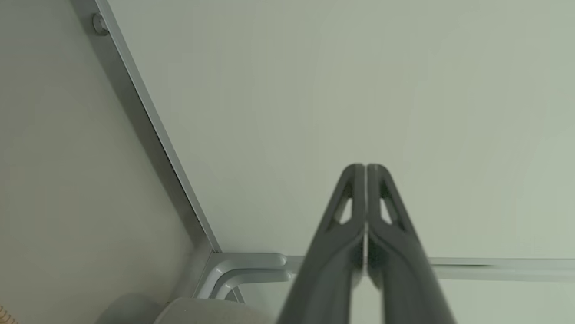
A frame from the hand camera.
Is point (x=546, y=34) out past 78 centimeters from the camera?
no
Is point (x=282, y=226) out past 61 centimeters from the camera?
yes
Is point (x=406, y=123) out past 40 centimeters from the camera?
yes
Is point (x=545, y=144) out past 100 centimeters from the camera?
no
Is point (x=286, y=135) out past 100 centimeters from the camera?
no
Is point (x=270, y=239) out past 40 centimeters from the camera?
yes
